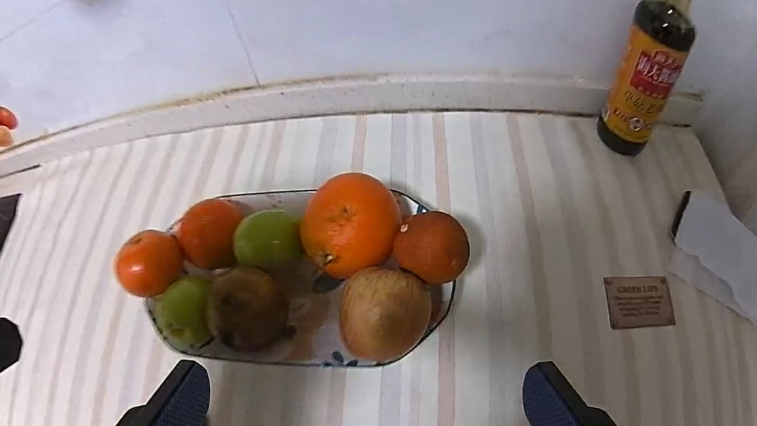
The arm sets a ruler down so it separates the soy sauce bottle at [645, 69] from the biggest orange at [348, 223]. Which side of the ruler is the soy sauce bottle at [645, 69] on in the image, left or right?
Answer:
right
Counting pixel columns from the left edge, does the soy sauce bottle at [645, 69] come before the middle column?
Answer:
no
